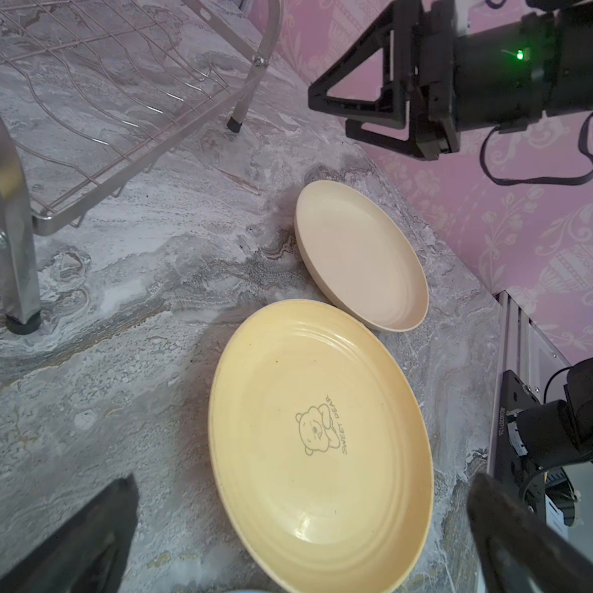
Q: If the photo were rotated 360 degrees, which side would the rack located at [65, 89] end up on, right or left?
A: left
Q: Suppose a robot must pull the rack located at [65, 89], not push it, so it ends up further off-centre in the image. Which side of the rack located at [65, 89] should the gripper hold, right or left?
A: left
